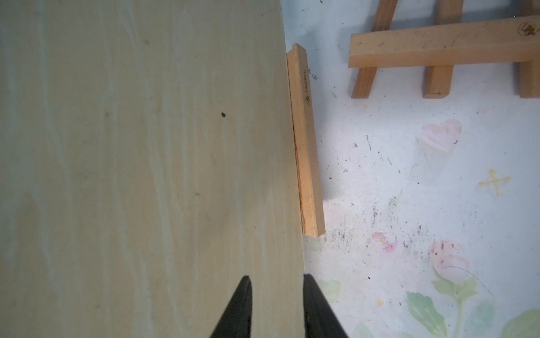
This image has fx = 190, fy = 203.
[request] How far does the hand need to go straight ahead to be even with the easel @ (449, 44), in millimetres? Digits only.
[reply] 145
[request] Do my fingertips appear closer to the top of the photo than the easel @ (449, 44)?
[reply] no
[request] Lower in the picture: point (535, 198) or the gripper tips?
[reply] the gripper tips
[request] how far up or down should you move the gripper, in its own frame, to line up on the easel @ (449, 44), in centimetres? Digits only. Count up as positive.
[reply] +11.1
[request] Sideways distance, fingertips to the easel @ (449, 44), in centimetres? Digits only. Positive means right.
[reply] +16.2
